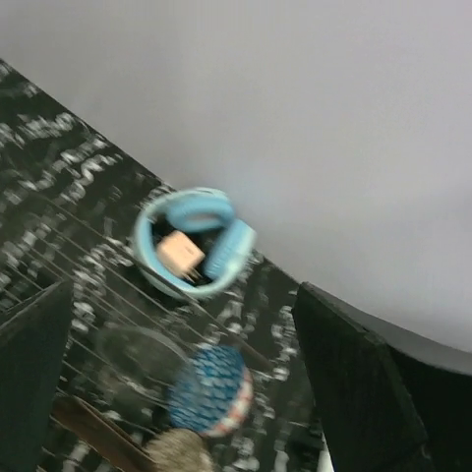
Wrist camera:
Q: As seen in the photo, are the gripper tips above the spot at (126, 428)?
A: yes
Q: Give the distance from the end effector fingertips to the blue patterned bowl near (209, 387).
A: 36.2 centimetres
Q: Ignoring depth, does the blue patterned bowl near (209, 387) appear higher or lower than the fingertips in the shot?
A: lower
